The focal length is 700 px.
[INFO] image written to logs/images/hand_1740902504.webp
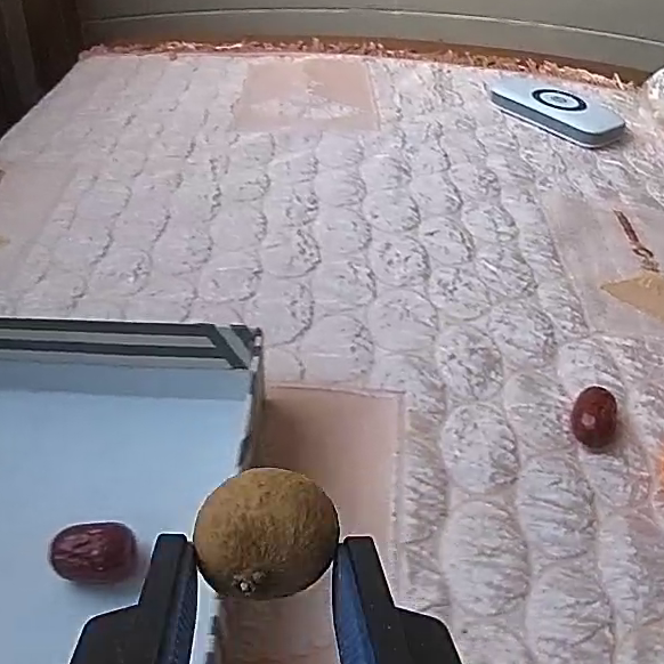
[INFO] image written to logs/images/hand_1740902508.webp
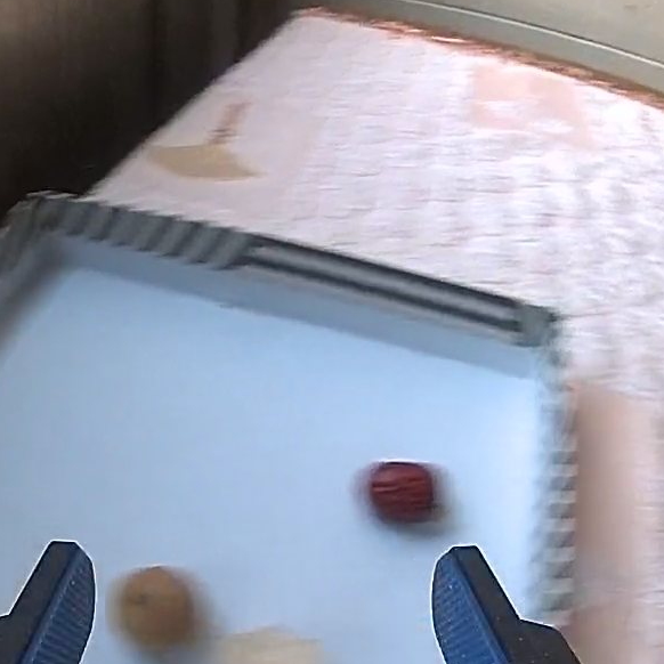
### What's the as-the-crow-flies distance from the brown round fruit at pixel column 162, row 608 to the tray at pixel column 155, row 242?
around 16.1 cm

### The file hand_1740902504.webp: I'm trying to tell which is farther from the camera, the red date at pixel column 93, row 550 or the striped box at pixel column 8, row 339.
the striped box

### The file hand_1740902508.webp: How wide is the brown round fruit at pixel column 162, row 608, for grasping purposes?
around 2.5 cm

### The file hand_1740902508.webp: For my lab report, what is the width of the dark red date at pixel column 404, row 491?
around 2.7 cm

